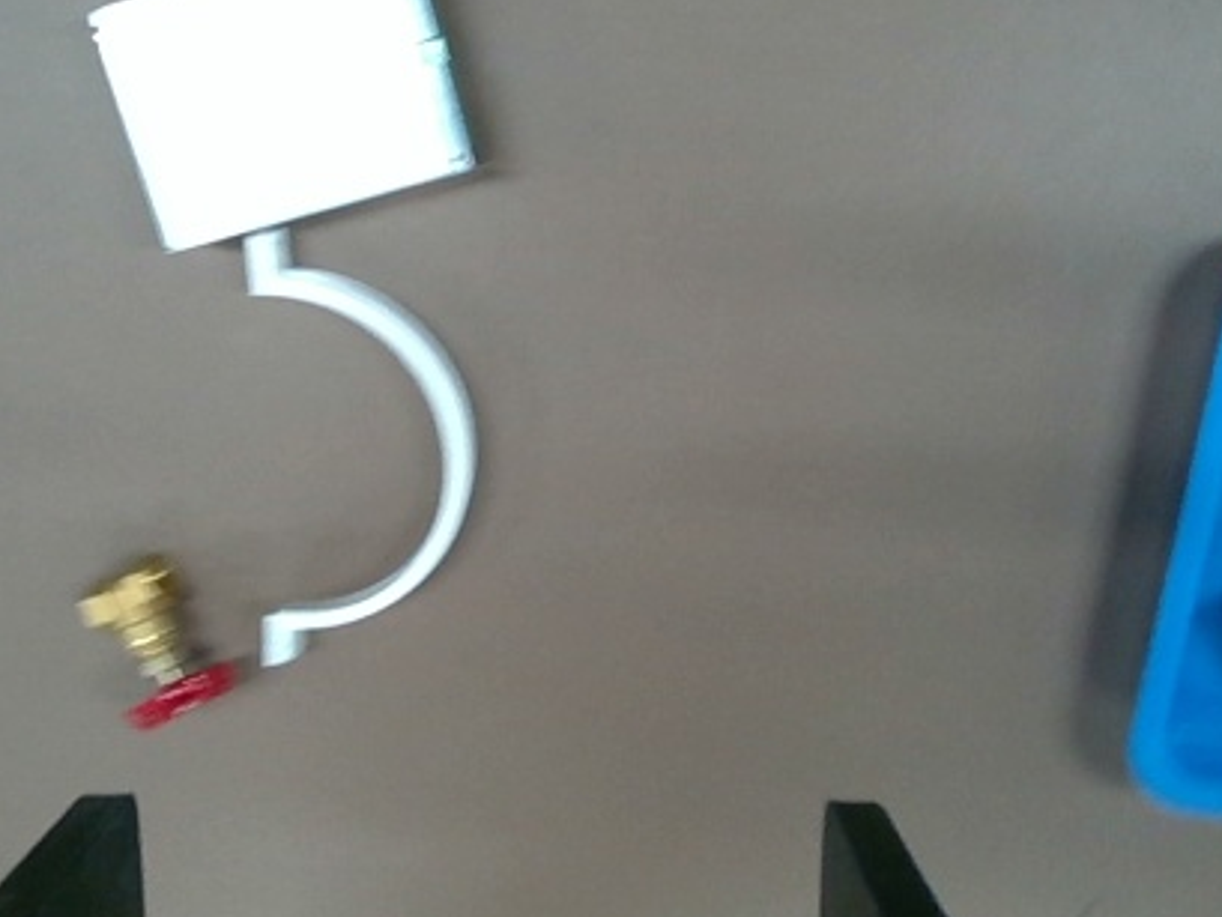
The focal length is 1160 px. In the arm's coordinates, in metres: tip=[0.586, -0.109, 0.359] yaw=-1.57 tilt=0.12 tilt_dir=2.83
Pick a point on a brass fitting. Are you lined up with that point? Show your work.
Brass fitting: at (141, 604)
Spot straight below the gripper: (559, 399)
Offset right in the picture ≈ -0.194 m
Offset up in the picture ≈ -0.091 m
Picture right, in the arm's axes = (cos(yaw), sin(yaw)) = (cos(-1.57), sin(-1.57)) = (0.001, -1.000)
Picture up, in the arm's axes = (-sin(yaw), cos(yaw)) = (1.000, 0.001)
Move = offset right × picture right + offset up × picture up = -0.194 × (0.001, -1.000) + (-0.091) × (1.000, 0.001) = (-0.091, 0.194) m
New position = tip + move = (0.586, -0.109) + (-0.091, 0.194) = (0.495, 0.085) m
Distance to move = √((-0.091)² + 0.194²) = 0.214 m
Lined up (within 0.02 m)? 0.214 ≥ 0.02, so no
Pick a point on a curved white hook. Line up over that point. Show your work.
Curved white hook: at (342, 294)
Spot straight below the gripper: (559, 399)
Offset right in the picture ≈ -0.091 m
Offset up in the picture ≈ 0.051 m
Picture right, in the arm's axes = (cos(yaw), sin(yaw)) = (cos(-1.57), sin(-1.57)) = (0.001, -1.000)
Picture up, in the arm's axes = (-sin(yaw), cos(yaw)) = (1.000, 0.001)
Move = offset right × picture right + offset up × picture up = -0.091 × (0.001, -1.000) + 0.051 × (1.000, 0.001) = (0.051, 0.091) m
New position = tip + move = (0.586, -0.109) + (0.051, 0.091) = (0.637, -0.018) m
Distance to move = √(0.051² + 0.091²) = 0.104 m
Already lined up (within 0.02 m)? 0.104 ≥ 0.02, so no
